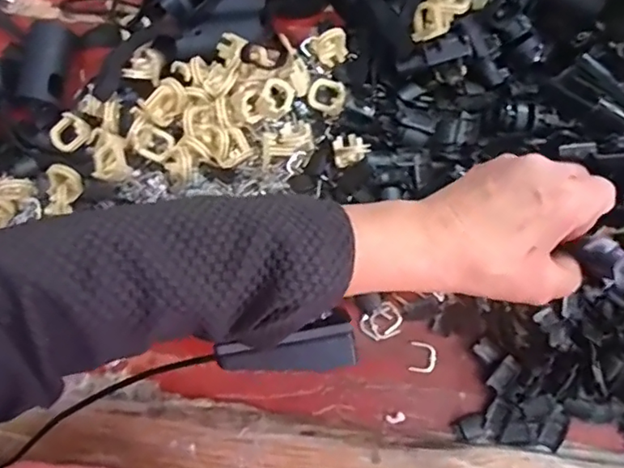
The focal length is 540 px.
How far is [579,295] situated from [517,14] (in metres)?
0.19

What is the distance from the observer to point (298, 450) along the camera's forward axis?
332 mm

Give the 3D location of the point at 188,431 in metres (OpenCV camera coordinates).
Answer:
(-0.075, 0.120, 0.333)

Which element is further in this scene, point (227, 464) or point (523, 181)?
point (227, 464)

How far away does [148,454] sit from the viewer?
0.33 m

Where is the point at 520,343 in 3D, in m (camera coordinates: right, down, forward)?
(0.133, 0.069, 0.346)

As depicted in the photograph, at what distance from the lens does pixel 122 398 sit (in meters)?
0.34

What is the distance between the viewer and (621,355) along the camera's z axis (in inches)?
13.38

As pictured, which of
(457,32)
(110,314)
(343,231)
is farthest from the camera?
(457,32)

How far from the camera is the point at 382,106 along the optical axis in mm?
376

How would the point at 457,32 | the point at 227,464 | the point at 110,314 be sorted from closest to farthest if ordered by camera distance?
the point at 110,314, the point at 227,464, the point at 457,32

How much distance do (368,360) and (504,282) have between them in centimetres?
12.6

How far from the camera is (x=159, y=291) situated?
211mm

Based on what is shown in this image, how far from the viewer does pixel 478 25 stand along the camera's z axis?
36.4 centimetres

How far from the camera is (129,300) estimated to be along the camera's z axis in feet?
0.68

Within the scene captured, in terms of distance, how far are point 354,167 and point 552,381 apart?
186 millimetres

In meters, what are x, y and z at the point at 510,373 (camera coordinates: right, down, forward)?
(0.126, 0.088, 0.347)

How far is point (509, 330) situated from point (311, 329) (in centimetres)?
15.0

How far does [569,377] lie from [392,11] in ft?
0.88

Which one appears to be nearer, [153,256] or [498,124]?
[153,256]

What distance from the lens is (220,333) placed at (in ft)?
0.79

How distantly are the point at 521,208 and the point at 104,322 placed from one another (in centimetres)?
19.4
